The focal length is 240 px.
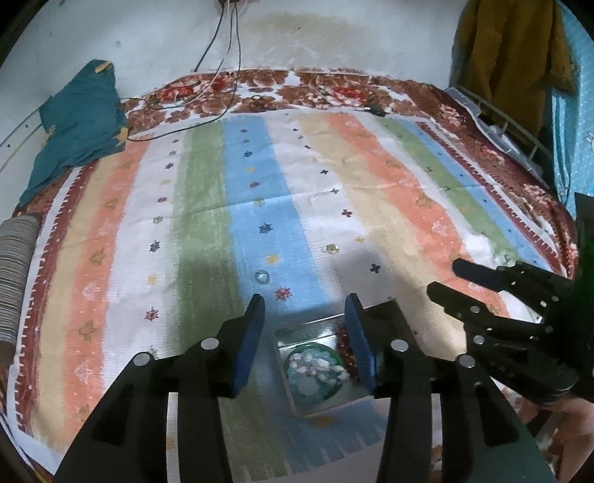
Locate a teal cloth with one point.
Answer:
[78,121]

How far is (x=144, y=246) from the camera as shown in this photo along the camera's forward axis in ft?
1.083

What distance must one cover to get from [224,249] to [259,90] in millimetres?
699

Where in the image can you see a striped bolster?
(11, 274)

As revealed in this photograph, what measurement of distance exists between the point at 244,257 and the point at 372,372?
29.2cm

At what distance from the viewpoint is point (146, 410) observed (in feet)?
0.151

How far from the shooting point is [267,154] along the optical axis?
0.509m

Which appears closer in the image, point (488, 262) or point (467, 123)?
point (488, 262)

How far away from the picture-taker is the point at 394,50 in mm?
782

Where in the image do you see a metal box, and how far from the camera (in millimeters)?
(300, 331), 232 millimeters

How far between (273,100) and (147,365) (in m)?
0.843

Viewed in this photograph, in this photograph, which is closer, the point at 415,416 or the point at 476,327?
the point at 415,416

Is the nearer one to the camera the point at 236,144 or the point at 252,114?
the point at 236,144

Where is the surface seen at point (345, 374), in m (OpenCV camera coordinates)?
(0.056, 0.157, 0.242)

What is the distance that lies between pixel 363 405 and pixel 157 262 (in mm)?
345

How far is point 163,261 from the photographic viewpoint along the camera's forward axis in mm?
319

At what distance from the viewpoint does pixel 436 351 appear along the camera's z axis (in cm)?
25.2

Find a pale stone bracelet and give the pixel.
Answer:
(314, 368)

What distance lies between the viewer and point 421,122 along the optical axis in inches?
30.68

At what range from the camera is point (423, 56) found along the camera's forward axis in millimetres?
805

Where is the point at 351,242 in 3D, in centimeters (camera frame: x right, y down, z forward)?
(8.8, 0.2, 36.9)
